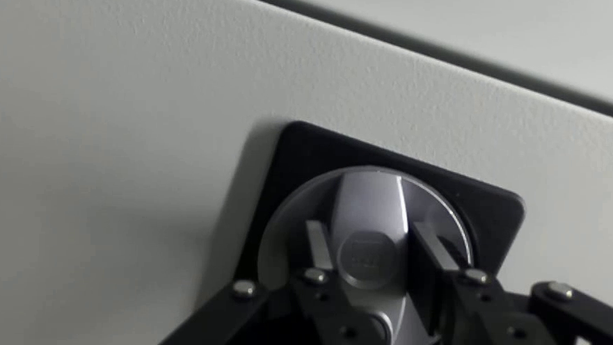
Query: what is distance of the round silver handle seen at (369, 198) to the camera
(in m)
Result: 0.168
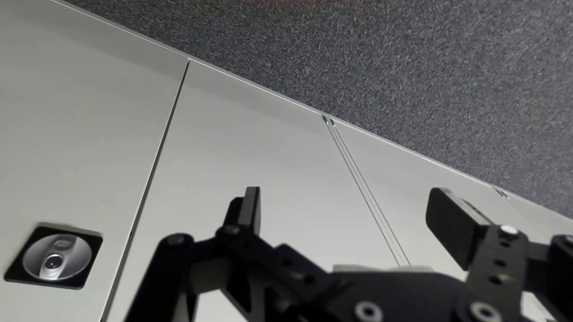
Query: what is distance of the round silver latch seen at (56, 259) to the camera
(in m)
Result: 0.391
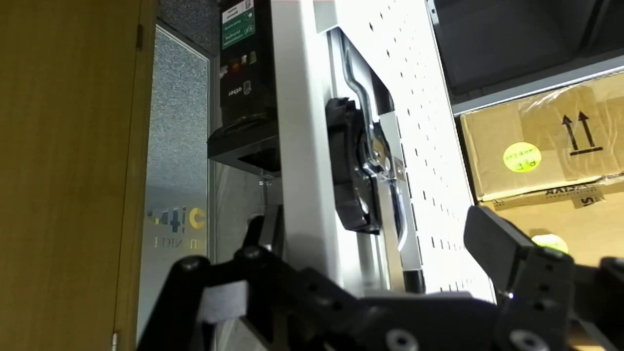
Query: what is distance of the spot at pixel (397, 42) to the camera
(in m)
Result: 0.315
